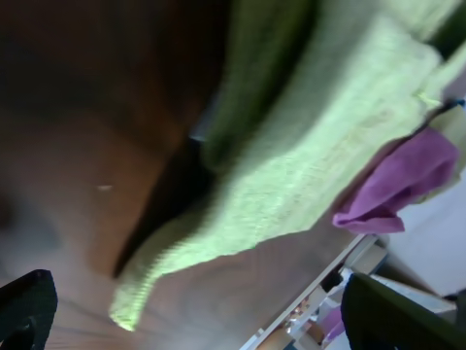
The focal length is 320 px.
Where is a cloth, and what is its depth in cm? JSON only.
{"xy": [414, 170], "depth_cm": 41.9}
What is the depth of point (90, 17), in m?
0.068
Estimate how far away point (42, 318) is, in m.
0.092
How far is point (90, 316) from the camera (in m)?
0.164
